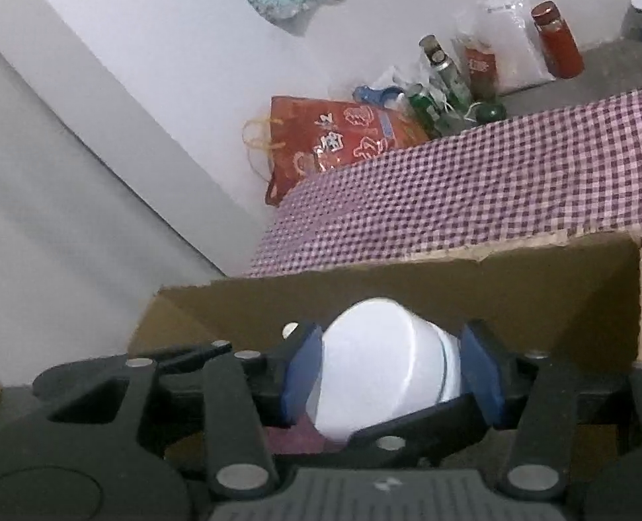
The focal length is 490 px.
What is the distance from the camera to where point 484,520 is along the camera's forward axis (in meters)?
0.05

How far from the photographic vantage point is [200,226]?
1.26 metres

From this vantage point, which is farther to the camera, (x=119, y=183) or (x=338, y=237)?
(x=119, y=183)

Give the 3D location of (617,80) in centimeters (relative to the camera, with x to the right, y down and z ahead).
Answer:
(69.6, -42.5, 97.6)

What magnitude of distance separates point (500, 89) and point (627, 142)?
3.268ft

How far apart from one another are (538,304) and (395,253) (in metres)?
0.25

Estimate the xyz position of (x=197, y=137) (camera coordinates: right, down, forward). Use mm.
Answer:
(-282, -271, 1072)

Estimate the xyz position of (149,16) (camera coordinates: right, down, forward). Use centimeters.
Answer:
(-40.8, -54.1, 99.3)

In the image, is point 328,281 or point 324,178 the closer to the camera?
point 328,281

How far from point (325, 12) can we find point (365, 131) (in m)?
0.46

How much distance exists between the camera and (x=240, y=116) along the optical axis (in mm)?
1178

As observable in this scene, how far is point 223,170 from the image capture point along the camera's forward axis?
111.8 cm

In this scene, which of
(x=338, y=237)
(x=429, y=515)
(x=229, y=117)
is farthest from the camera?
(x=229, y=117)

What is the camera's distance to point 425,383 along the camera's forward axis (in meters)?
0.14

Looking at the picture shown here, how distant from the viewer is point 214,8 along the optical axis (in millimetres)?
1151

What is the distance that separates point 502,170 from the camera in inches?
15.36

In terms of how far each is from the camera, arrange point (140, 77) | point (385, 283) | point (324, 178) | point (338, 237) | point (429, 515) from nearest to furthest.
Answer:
point (429, 515) → point (385, 283) → point (338, 237) → point (324, 178) → point (140, 77)

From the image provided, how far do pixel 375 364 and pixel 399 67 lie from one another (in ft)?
4.39

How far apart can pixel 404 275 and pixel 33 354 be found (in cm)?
120.5

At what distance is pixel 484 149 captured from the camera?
41.7 centimetres

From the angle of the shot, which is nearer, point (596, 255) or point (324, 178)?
point (596, 255)

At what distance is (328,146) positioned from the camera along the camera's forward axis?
104.4 cm

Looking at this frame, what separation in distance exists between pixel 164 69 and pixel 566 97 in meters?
0.96
